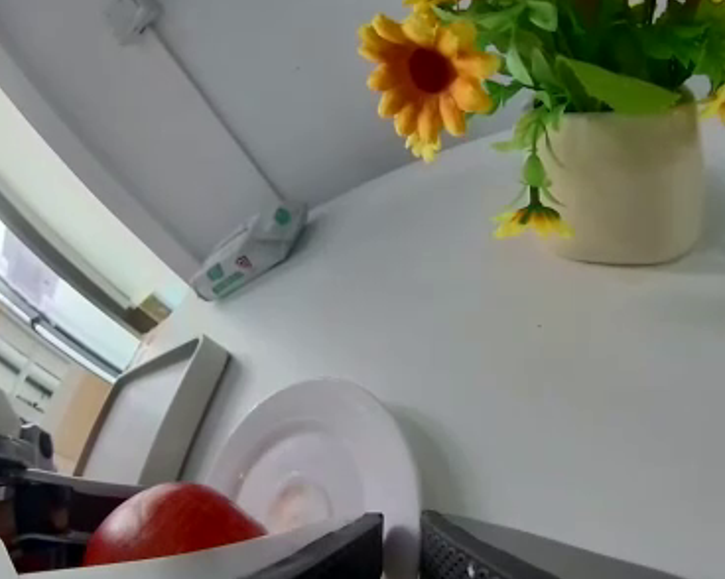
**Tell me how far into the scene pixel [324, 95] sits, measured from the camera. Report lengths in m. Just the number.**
0.481

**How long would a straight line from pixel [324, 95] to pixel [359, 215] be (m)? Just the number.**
0.274

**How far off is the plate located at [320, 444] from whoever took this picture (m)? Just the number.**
0.133

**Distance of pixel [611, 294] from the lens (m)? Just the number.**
0.118

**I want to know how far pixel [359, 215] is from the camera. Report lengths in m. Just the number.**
0.357

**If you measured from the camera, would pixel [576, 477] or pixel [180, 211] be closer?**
pixel [576, 477]

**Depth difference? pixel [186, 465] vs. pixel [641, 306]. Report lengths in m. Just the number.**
0.096

